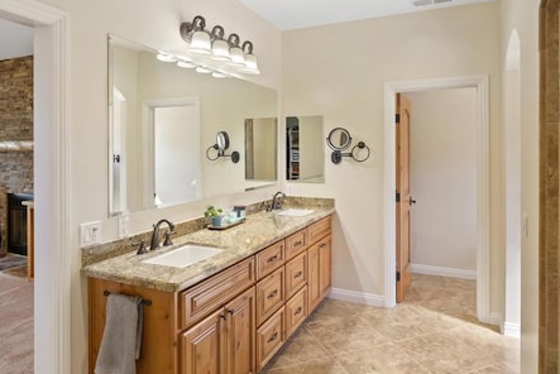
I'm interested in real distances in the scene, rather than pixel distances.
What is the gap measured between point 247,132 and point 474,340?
2.52m

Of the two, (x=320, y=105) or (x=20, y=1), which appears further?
(x=320, y=105)

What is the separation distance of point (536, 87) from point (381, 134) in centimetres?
183

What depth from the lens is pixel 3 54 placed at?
4.83 m

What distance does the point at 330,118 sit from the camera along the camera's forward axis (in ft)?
12.3

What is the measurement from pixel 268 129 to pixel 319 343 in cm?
196

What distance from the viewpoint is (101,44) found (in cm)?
194

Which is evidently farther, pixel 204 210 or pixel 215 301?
pixel 204 210

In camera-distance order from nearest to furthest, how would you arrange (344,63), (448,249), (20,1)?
(20,1), (344,63), (448,249)

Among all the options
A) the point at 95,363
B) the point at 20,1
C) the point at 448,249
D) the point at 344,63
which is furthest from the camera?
the point at 448,249

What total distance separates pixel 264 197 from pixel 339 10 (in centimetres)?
187

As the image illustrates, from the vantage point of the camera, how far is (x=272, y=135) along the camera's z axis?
3.81 metres

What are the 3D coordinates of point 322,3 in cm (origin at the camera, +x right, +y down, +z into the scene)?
(37, -160, 319)

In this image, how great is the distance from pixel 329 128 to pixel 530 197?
82.9 inches

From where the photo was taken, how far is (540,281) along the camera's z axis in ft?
5.76

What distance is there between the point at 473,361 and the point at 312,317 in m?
1.28

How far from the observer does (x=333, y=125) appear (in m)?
3.75

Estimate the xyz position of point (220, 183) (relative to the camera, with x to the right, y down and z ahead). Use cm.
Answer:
(-48, -3, 307)

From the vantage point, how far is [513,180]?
303 cm

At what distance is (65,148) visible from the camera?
1.77 metres

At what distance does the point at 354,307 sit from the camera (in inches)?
144

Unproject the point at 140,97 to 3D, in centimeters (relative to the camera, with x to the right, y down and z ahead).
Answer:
(-85, -55, 231)

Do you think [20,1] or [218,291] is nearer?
[20,1]
